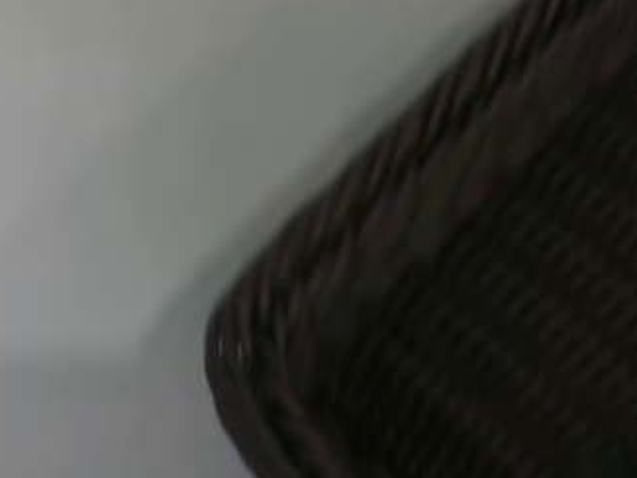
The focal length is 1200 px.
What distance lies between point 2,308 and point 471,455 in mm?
142

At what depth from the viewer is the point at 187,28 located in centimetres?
37.4

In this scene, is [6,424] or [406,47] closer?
[6,424]

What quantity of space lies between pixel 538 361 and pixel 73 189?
0.148 metres

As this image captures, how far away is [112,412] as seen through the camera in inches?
13.62

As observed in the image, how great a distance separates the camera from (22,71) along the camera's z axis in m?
0.363

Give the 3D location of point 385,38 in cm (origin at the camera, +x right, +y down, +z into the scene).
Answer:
(2.1, -6.4, 38.4)

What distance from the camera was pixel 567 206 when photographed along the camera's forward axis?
36.8cm

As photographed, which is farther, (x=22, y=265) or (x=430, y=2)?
(x=430, y=2)

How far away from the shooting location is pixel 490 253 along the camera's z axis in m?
0.363

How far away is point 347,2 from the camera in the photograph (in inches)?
15.15

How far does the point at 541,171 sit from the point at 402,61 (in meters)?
0.057

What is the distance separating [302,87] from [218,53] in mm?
28

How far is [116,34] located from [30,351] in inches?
3.90

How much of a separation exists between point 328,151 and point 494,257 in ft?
0.200

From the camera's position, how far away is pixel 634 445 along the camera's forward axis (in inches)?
14.24

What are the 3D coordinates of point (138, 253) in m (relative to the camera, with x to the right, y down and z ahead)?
(-0.053, 0.004, 0.357)

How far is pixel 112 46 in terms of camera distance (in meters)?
0.369

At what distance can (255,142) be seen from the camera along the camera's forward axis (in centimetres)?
36.9

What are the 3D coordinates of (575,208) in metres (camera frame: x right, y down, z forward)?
(0.080, -0.010, 0.369)
